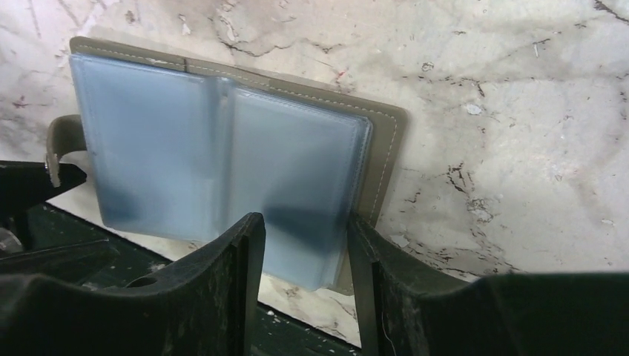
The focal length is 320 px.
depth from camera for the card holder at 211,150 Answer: 15.6 cm.
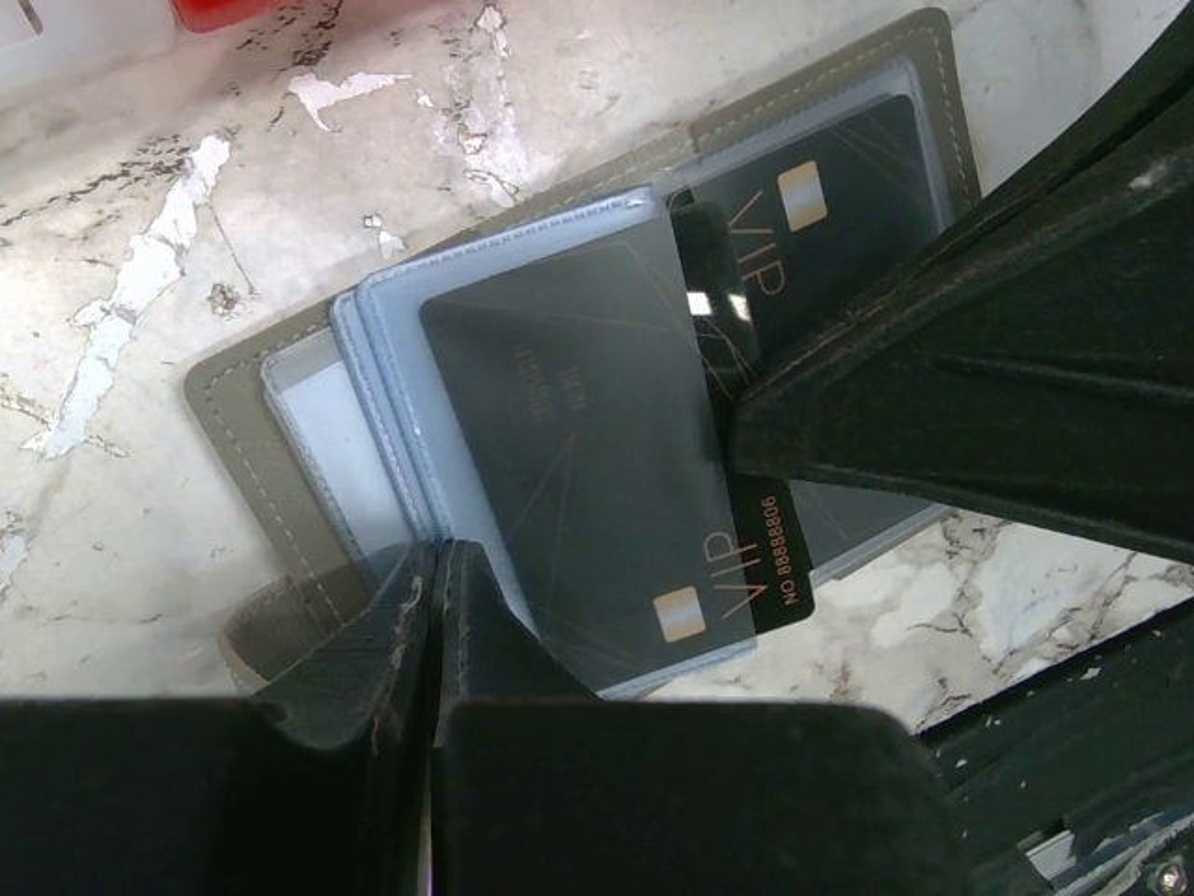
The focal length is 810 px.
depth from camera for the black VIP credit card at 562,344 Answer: 14.4 cm.
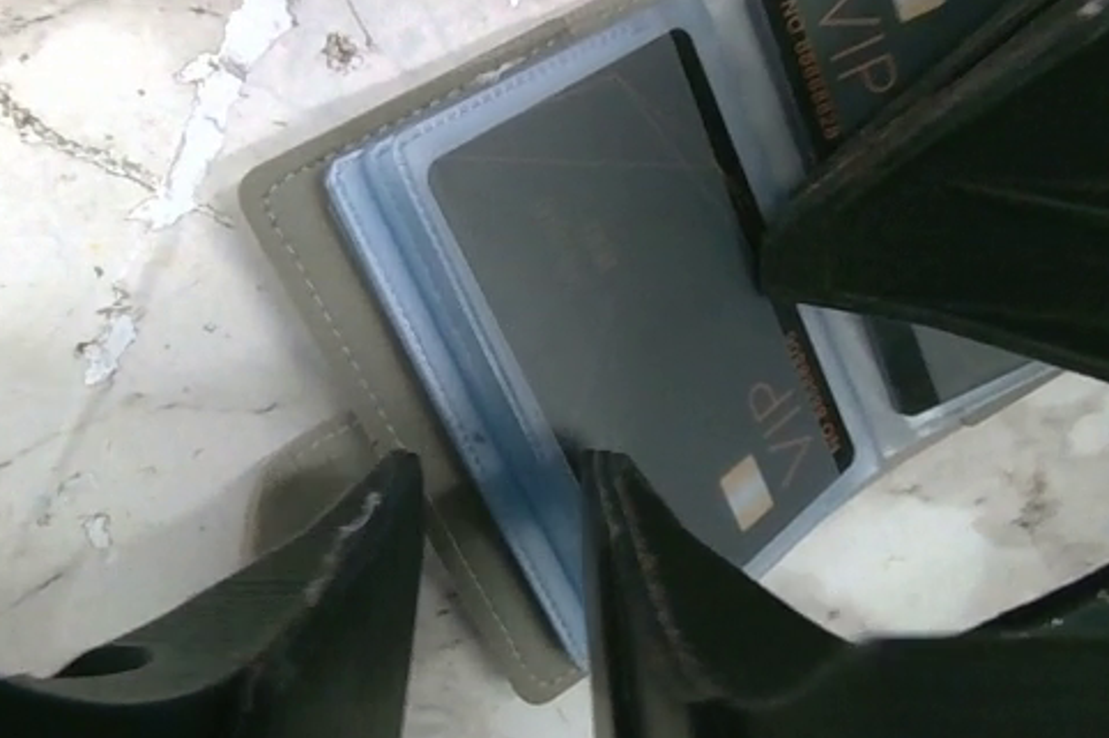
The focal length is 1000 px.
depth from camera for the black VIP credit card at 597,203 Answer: 15.7 cm.
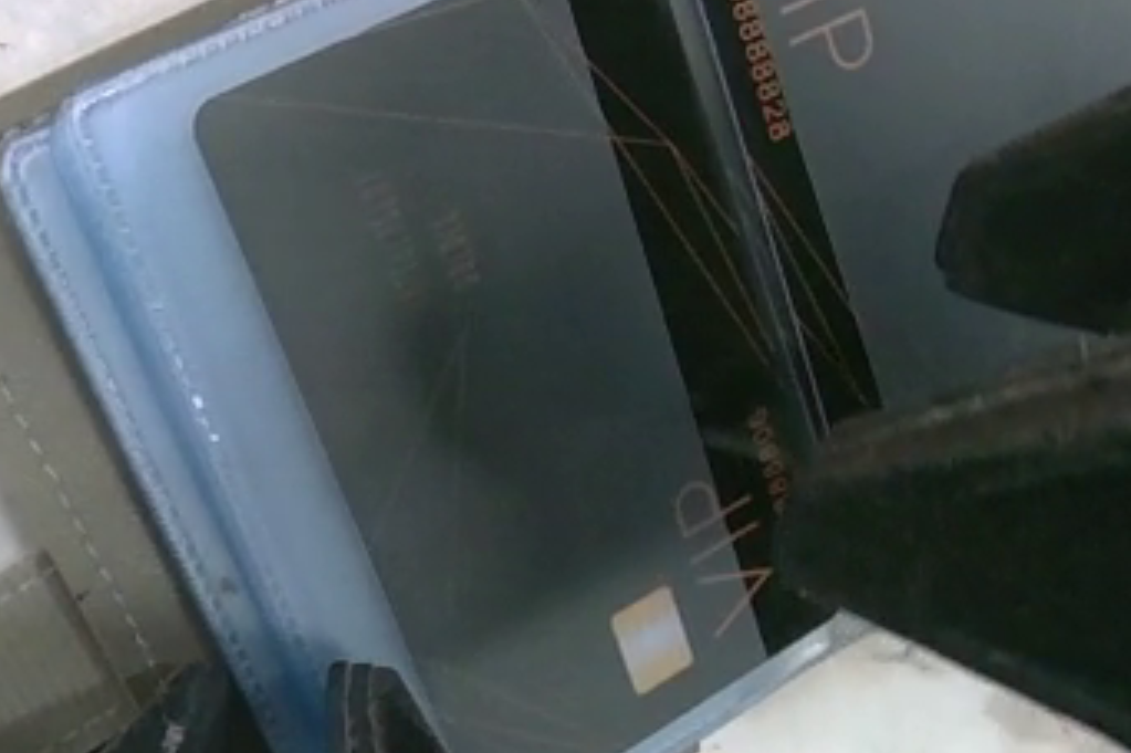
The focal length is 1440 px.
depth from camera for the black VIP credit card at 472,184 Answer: 14.5 cm.
